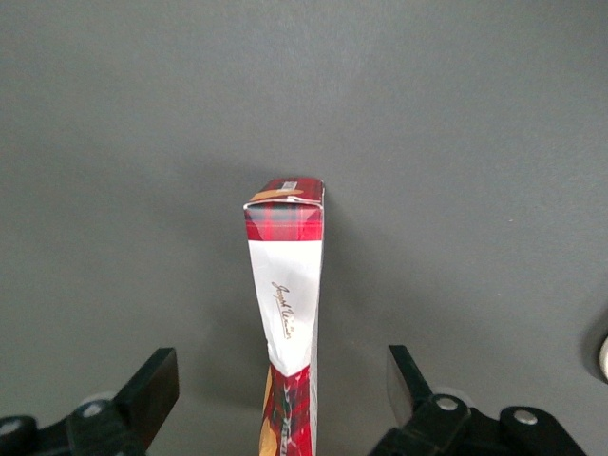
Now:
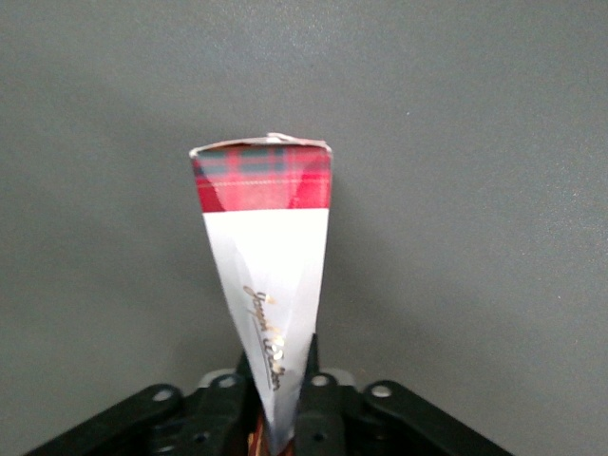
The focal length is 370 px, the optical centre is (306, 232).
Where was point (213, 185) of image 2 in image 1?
[256, 226]
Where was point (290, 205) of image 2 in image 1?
[299, 239]
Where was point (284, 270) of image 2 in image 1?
[294, 277]
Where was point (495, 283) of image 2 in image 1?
[452, 283]
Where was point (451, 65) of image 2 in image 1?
[421, 125]
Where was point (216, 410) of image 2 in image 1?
on the gripper
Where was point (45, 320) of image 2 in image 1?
[124, 297]
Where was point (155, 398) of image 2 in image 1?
on the gripper
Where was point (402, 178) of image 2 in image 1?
[384, 205]
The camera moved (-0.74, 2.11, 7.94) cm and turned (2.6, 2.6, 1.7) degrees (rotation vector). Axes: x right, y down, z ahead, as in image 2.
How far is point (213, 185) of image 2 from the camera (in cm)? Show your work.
Same point in image 1: (256, 226)
Lens distortion: small
Corrected for the turn = (256, 226) rotated by (-2.6, -2.6, -1.7) degrees = (239, 245)
Disparity in y = 245 - 185 = 60 px
Pixels from centre = 245 - 232 = 13 px
Depth = (focal length * move down - pixels from centre * move ahead) / disparity = (370 * 2.11 - 13 * 7.94) / 60 = (780.7 - 103.22) / 60 = 677.48 / 60 = 11.3 cm
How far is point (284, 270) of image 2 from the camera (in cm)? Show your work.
Same point in image 1: (294, 277)
Lens distortion: small
Corrected for the turn = (294, 277) rotated by (-2.6, -2.6, -1.7) degrees = (279, 295)
Disparity in y = 295 - 270 = 25 px
Pixels from centre = 295 - 232 = 63 px
Depth = (focal length * move down - pixels from centre * move ahead) / disparity = (370 * 2.11 - 63 * 7.94) / 25 = (780.7 - 500.22) / 25 = 280.48 / 25 = 11.2 cm
